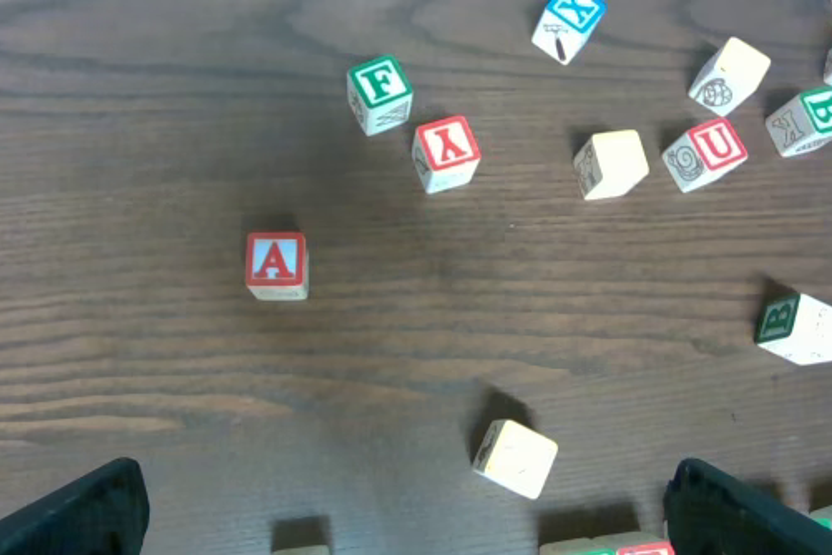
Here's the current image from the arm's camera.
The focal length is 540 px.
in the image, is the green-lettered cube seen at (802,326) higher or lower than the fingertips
higher
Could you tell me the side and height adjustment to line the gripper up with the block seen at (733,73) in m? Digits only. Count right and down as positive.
(+0.211, -0.051)
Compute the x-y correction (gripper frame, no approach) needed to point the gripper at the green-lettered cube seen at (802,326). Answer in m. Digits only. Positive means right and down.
(+0.228, +0.075)
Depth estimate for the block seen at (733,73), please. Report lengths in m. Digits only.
0.341
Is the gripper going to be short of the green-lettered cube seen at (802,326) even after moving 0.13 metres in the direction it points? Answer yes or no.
yes
